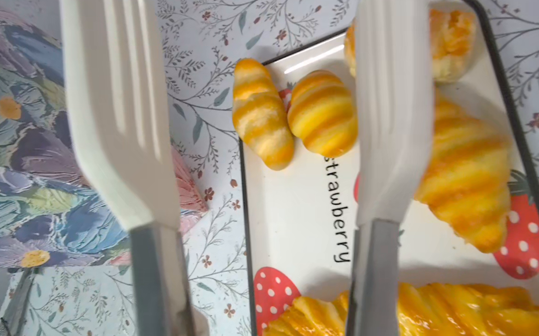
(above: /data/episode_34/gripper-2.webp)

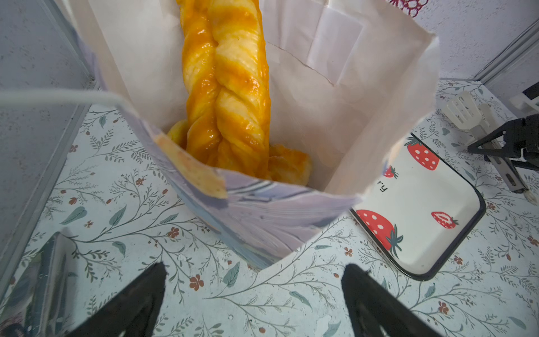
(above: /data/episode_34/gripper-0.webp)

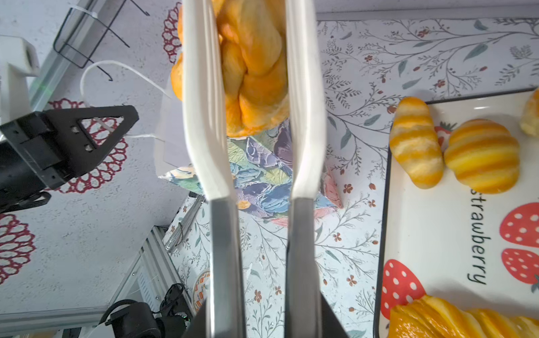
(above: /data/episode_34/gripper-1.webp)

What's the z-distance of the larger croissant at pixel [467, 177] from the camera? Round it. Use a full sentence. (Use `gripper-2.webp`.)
Seen from the camera, the larger croissant at pixel [467, 177] lies at a depth of 0.23 meters.
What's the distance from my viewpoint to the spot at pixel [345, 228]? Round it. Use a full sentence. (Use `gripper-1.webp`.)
Looking through the camera, the spot at pixel [345, 228] is about 0.37 meters away.
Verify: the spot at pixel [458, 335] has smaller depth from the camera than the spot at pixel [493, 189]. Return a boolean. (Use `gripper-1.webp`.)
true
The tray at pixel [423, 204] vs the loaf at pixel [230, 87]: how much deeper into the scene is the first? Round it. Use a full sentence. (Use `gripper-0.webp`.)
The distance from the camera to the tray at pixel [423, 204] exceeds that to the loaf at pixel [230, 87] by 0.21 meters.
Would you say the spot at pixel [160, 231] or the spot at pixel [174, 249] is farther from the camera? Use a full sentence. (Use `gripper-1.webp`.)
In terms of distance to the camera, between the spot at pixel [160, 231] and the spot at pixel [174, 249] the larger belongs to the spot at pixel [160, 231].
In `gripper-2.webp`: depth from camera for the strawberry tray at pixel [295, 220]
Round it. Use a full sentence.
Measured from the camera, the strawberry tray at pixel [295, 220] is 0.34 meters away.
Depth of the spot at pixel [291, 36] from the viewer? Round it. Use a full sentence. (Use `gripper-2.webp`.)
The distance from the camera to the spot at pixel [291, 36] is 0.40 meters.
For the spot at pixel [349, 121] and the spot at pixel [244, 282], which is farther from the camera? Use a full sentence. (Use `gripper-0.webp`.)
Of the spot at pixel [349, 121] and the spot at pixel [244, 282], the more distant from the viewpoint is the spot at pixel [244, 282].
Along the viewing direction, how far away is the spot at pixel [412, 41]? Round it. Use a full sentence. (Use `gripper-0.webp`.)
The z-distance from the camera to the spot at pixel [412, 41] is 0.10 meters.
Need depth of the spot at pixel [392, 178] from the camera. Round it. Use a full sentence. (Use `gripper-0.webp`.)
The camera is separated from the spot at pixel [392, 178] by 0.37 meters.
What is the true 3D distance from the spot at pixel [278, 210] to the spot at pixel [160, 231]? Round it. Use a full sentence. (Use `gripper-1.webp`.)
The 3D distance between the spot at pixel [278, 210] and the spot at pixel [160, 231] comes to 0.51 meters.
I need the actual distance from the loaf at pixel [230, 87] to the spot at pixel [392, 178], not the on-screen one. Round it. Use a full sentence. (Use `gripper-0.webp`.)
The direct distance between the loaf at pixel [230, 87] and the spot at pixel [392, 178] works out to 0.38 meters.
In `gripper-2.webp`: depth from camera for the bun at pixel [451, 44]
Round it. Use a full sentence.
The depth of the bun at pixel [451, 44] is 0.26 meters.
